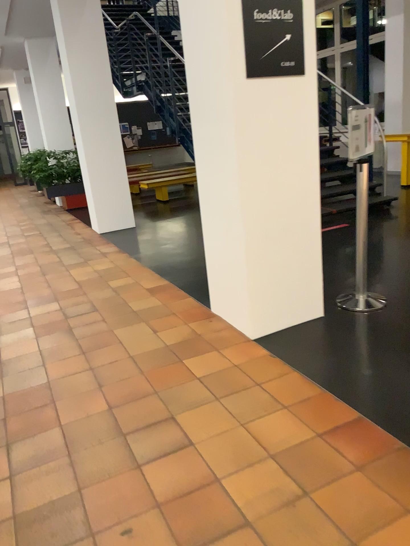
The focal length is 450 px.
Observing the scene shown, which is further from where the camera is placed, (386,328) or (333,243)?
(333,243)

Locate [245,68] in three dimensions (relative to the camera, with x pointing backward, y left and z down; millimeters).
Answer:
(-2533, -233, -1115)

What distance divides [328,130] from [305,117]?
0.85ft

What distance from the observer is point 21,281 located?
184 inches

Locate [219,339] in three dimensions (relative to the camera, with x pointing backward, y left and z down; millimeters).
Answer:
(-3014, -106, 481)

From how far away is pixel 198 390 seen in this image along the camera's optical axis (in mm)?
2430

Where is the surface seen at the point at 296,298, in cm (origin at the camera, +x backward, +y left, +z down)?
(-307, -63, 21)

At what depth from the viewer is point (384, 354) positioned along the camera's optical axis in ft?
8.50

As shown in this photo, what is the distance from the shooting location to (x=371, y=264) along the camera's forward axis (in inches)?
155

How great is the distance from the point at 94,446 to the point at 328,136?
2.24 metres

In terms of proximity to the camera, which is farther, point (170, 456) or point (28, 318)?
point (28, 318)

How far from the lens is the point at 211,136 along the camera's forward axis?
9.25ft

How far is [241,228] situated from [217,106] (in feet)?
2.42

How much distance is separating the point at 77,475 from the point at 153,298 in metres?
2.07

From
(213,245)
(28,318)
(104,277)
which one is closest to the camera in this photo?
(213,245)

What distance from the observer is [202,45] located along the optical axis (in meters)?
2.62

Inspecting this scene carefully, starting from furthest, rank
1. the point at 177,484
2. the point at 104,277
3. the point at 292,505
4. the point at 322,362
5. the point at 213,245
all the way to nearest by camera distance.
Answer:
the point at 104,277 → the point at 213,245 → the point at 322,362 → the point at 177,484 → the point at 292,505

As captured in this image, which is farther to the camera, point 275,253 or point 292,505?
point 275,253

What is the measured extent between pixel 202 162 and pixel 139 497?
202cm

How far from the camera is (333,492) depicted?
1675 mm

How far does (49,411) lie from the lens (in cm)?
239

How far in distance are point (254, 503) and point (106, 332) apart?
6.21 feet

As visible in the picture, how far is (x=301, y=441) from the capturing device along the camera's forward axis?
196cm
